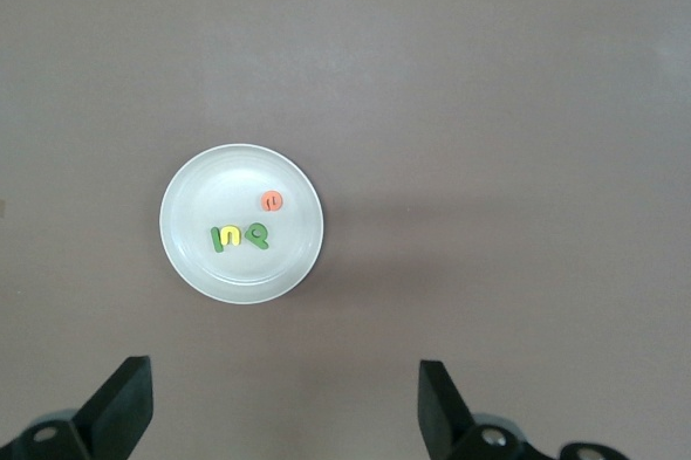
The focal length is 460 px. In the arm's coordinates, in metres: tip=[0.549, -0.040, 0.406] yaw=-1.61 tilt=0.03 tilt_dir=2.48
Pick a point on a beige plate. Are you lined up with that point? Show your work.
Beige plate: pixel (223, 183)
Going straight down, the gripper lands at: (312, 208)
Error right in the image ≈ -0.110 m
Error up in the image ≈ 0.032 m
Image right, in the arm's axes = (cos(yaw), sin(yaw)) = (cos(-1.61), sin(-1.61)) = (-0.039, -0.999)
Image up, in the arm's axes = (-sin(yaw), cos(yaw)) = (0.999, -0.039)
Move = error right * image right + error up * image up = -0.110 * (-0.039, -0.999) + 0.032 * (0.999, -0.039) = (0.036, 0.109) m
New position = tip + move = (0.549, -0.040) + (0.036, 0.109) = (0.585, 0.069) m
Length of the move = sqrt(0.036^2 + 0.109^2) = 0.115 m
Lined up (within 0.02 m)? 0.115 >= 0.02, so no
